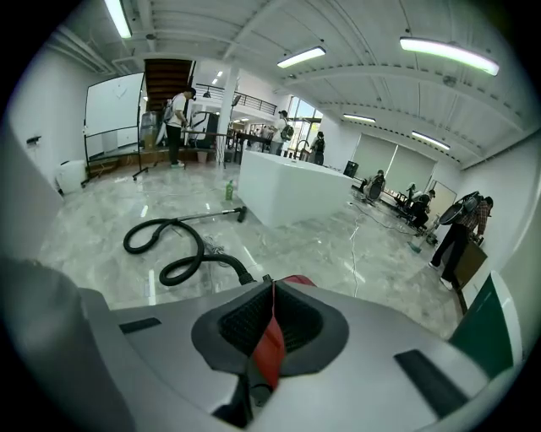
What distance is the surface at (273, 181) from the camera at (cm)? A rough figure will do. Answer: The surface at (273, 181) sits about 99 cm away.
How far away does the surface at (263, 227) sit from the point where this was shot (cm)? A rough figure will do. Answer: Looks like 117 cm.
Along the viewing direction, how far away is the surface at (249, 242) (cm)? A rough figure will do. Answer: Approximately 97 cm.
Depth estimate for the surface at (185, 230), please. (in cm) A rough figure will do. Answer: Roughly 90 cm from the viewpoint.
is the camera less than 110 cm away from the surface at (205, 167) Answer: No.
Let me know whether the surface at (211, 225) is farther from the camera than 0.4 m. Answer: Yes.
